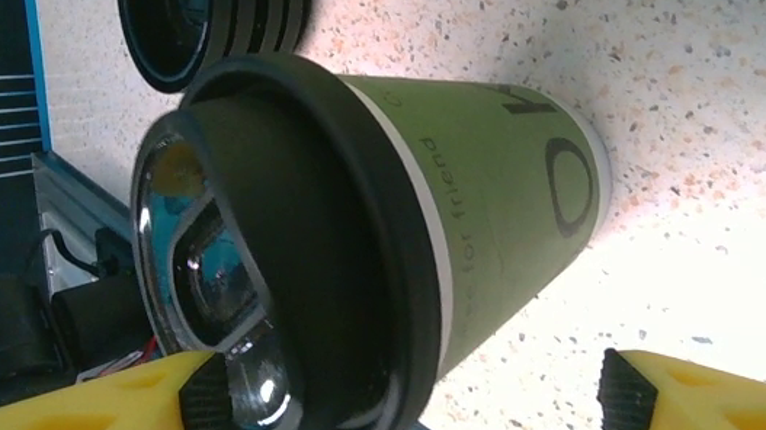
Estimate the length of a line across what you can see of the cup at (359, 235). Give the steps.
True size: about 8.1 cm
Edge pixels: (196, 78), (475, 347)
Apparent size = sqrt((475 - 196)^2 + (347 - 78)^2) = 388 px
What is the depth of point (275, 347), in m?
0.093
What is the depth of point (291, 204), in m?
0.093
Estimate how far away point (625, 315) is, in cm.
18.3
